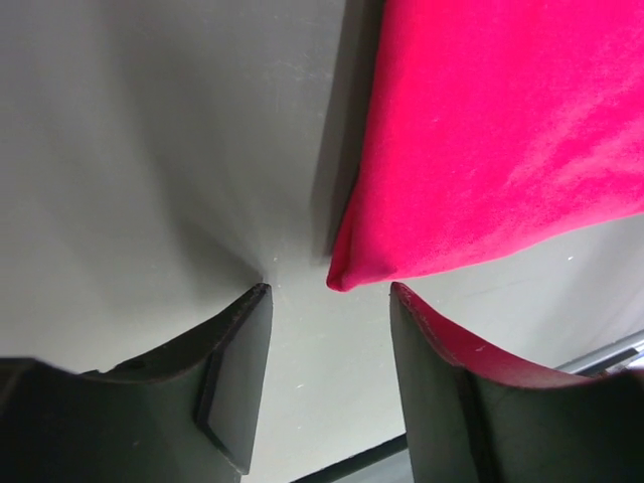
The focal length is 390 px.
Input: The gripper tips — how far from the red cloth @ <504, 140>?
[a] 5.0 cm [b] 8.3 cm
Output: [b] 8.3 cm
